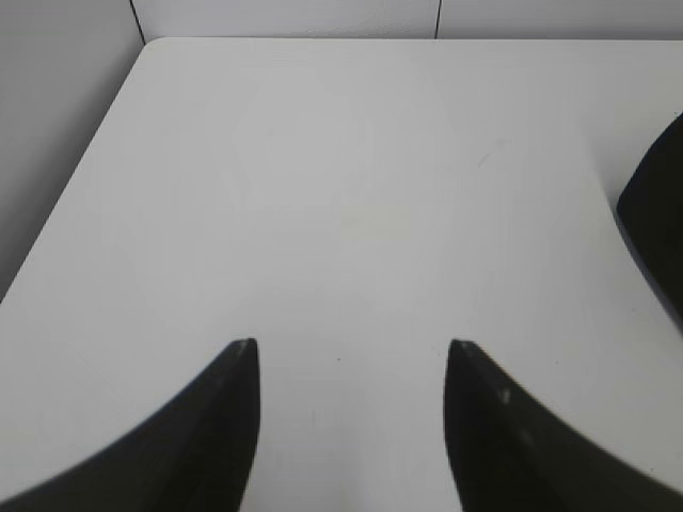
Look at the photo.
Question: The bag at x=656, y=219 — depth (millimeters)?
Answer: Approximately 342 millimeters.

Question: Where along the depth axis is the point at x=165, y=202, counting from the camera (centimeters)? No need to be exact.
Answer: Estimated at 40 centimeters.

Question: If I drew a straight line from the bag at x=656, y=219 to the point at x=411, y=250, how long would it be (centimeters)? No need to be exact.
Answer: Approximately 16 centimeters.

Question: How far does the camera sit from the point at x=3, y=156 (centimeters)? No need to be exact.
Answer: The point at x=3, y=156 sits about 38 centimeters away.

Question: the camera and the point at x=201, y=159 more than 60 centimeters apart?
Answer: no

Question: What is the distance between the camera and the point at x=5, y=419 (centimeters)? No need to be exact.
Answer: It's 28 centimeters away.

